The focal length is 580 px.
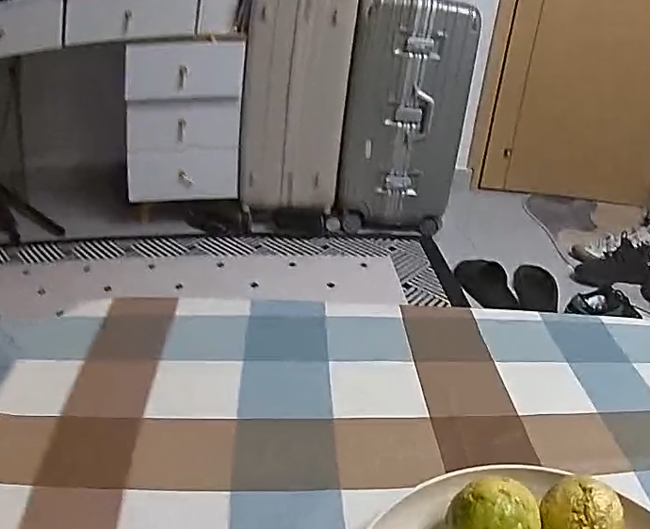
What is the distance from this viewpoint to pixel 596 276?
1956 mm

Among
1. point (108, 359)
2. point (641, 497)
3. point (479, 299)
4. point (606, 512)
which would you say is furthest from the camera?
point (479, 299)

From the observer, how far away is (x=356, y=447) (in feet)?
1.382

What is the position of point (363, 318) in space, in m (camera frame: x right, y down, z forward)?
(0.039, 0.054, 0.588)

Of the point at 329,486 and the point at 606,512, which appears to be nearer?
the point at 606,512

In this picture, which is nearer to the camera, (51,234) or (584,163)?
(51,234)

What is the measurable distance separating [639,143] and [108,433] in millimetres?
2949

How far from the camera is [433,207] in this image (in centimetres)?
211.5

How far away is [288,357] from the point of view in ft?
1.715

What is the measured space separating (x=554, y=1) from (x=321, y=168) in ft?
4.365

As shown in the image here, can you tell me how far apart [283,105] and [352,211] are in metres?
0.469

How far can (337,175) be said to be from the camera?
6.846 ft

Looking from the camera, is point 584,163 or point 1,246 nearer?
point 1,246

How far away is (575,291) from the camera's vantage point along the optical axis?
1.910 metres

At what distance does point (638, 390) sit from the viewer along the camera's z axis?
49.1cm

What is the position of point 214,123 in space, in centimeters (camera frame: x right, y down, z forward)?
(-39.5, -48.8, 194.1)

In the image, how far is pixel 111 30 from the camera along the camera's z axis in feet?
5.909

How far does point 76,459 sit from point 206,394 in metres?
0.125

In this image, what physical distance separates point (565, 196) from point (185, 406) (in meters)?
2.737

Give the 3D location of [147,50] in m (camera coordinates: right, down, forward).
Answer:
(-0.622, -0.721, 1.793)

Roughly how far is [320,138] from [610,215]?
1.612m

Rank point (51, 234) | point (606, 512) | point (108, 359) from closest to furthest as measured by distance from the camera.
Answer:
point (606, 512) < point (108, 359) < point (51, 234)

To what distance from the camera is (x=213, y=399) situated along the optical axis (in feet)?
1.530
